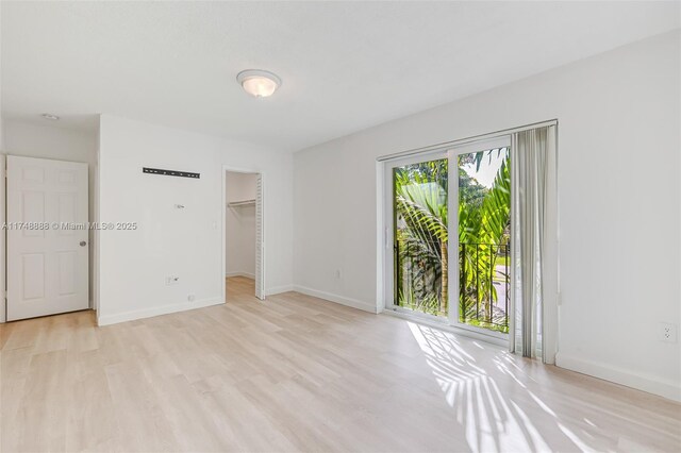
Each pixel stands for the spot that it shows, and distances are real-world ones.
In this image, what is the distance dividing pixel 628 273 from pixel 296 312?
11.3 feet

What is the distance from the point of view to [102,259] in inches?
144

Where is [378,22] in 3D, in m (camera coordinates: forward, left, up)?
(2.01, -0.25, 1.36)

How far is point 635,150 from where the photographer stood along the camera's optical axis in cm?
222

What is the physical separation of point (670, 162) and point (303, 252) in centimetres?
447

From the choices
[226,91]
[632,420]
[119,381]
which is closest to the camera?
[632,420]

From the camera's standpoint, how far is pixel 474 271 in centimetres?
327

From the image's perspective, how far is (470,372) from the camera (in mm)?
2443

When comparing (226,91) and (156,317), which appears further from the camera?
(156,317)

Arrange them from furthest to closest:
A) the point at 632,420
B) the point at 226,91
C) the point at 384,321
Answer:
the point at 384,321, the point at 226,91, the point at 632,420

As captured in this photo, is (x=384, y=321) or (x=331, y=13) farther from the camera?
(x=384, y=321)

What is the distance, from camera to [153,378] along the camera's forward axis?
7.75 feet

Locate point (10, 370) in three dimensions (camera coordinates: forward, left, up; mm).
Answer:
(2471, 2698, -1177)

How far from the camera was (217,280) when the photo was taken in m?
4.60

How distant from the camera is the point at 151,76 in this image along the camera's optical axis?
2699 millimetres

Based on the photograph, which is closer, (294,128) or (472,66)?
(472,66)

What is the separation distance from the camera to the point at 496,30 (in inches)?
82.2

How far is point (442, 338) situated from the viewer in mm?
3178

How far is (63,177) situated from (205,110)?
2.43m

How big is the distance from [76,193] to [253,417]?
4.27 meters

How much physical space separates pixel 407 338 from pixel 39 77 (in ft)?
13.9

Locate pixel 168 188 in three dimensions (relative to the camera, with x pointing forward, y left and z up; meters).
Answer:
(4.15, 2.36, 0.52)

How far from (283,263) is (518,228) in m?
3.80
